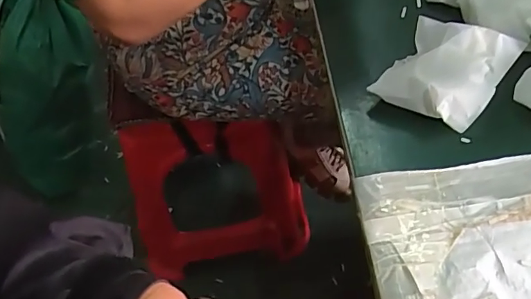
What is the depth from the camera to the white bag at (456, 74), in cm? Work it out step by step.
Edges: (367, 90), (526, 43)
Actual size across the view ≈ 14.9 cm
Size in the image = √((526 − 367)² + (90 − 43)²) = 166 px
Focal length ≈ 490 px
Distance = focal length × actual size / size in the image = 490 × 14.9 / 166 = 44.0 cm
